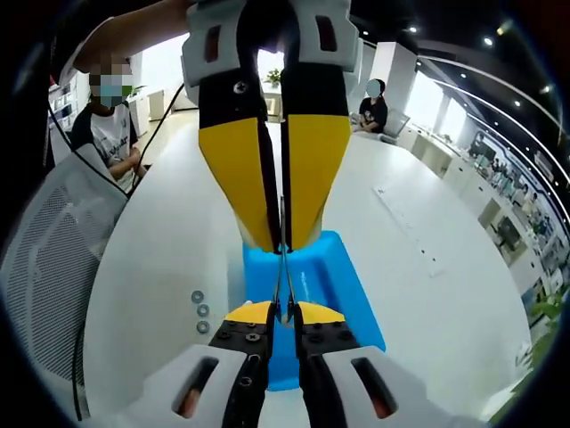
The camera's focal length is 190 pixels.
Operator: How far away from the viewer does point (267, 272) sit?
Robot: I'd estimate 23.8 centimetres.
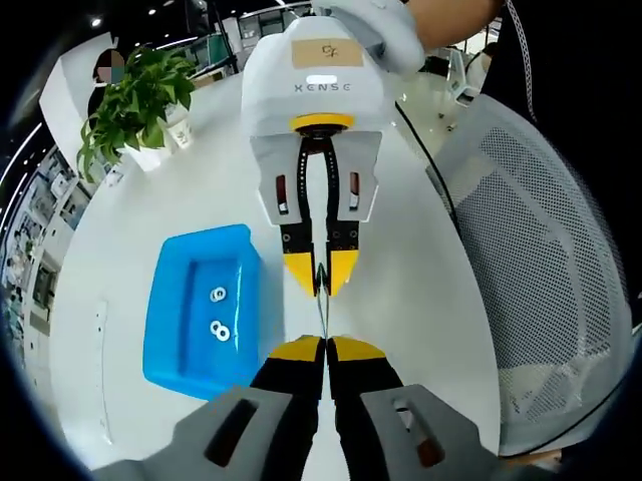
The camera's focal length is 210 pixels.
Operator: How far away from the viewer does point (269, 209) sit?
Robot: I'd estimate 14.1 centimetres.
